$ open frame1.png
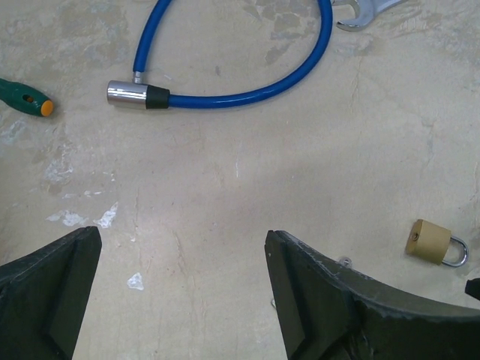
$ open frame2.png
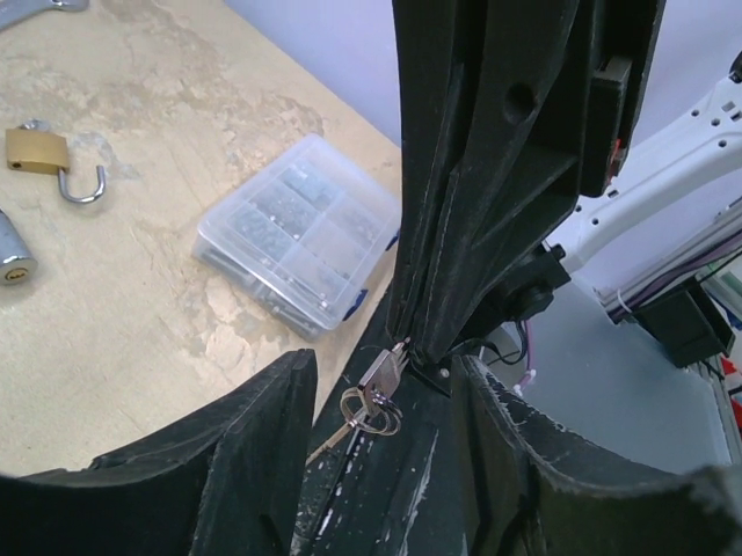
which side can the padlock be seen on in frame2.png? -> left
